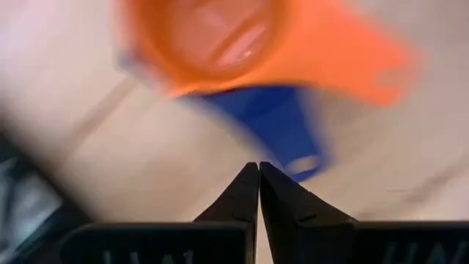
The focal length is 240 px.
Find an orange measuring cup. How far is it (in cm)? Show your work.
Position in the image: (223, 45)
Endpoints: (133, 42), (412, 54)
Apparent size = sqrt((412 - 133)^2 + (54 - 42)^2) = 279 px
Physical size ≈ 18.4 cm
Distance = focal length * physical size / apparent size = 240 * 18.4 / 279 = 15.8 cm
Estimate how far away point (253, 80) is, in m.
0.16
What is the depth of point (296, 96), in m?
0.16
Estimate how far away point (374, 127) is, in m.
0.16
